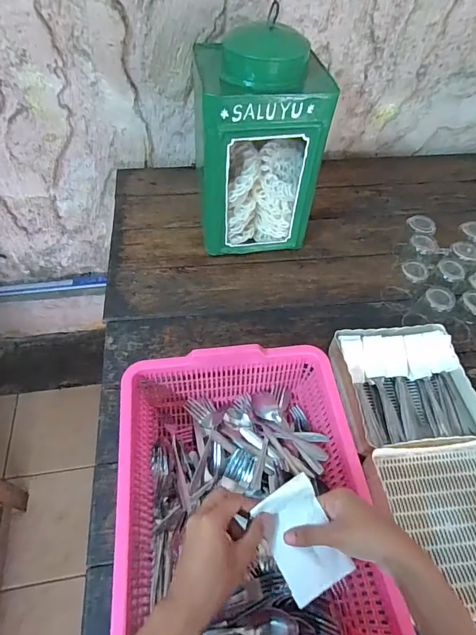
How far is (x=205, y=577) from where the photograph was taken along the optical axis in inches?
13.85

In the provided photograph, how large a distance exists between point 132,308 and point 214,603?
540 mm

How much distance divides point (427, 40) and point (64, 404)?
1527 mm

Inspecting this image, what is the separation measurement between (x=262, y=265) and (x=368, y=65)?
57.7cm

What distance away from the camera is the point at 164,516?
51.7 cm

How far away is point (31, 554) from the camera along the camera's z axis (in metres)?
1.111

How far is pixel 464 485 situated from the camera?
0.608 metres

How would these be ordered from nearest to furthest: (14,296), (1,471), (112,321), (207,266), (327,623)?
(327,623), (112,321), (207,266), (1,471), (14,296)

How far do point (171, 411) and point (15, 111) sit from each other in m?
0.858

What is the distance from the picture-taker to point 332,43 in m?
0.887

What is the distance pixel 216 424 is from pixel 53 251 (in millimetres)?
1019

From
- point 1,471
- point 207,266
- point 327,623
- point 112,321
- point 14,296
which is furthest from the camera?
point 14,296

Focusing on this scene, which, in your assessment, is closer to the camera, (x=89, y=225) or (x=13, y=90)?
(x=13, y=90)

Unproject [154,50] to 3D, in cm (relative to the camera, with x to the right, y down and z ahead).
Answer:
(-18.7, -60.1, 85.3)

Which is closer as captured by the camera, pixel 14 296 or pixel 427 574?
pixel 427 574

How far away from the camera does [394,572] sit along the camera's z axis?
0.353 meters

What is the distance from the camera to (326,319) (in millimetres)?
781

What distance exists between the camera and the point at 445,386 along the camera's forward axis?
67.9cm

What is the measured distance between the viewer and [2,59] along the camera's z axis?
33.26 inches

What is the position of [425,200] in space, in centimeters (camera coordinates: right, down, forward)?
(48.2, -30.1, 99.3)

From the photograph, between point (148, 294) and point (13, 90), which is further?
point (13, 90)

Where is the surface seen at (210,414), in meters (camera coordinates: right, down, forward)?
(-0.044, 0.155, 0.620)

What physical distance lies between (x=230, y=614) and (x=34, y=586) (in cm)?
92.6
